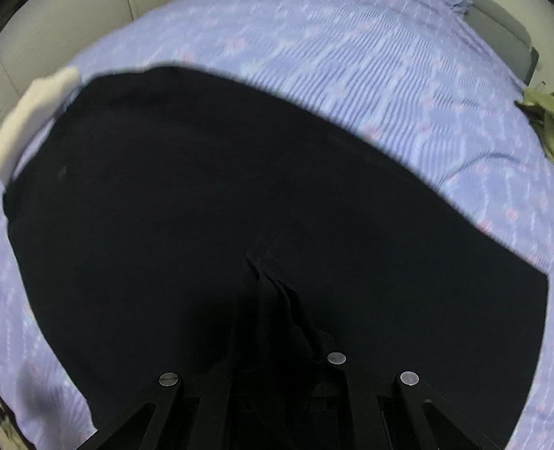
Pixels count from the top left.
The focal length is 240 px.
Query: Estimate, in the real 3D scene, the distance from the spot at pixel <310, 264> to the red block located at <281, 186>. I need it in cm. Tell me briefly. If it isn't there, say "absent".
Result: absent
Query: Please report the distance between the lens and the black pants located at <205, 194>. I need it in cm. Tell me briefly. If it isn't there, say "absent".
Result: Its depth is about 12.9 centimetres.
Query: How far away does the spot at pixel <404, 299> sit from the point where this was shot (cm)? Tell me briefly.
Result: Estimated at 11.1 centimetres.
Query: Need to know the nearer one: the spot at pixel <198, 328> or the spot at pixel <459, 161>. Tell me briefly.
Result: It's the spot at pixel <198, 328>.
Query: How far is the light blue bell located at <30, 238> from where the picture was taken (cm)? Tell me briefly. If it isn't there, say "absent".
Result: absent
